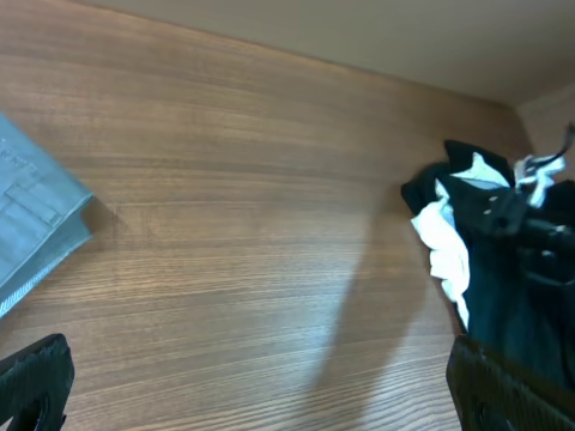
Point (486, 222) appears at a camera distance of fifty-eight centimetres.
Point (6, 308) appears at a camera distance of thirty-one centimetres.
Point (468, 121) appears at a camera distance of eighty-five centimetres.
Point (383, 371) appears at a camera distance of fifty-one centimetres.
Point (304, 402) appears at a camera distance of forty-four centimetres.
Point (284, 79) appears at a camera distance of sixty-two centimetres.
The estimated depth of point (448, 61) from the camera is seventy-five centimetres.
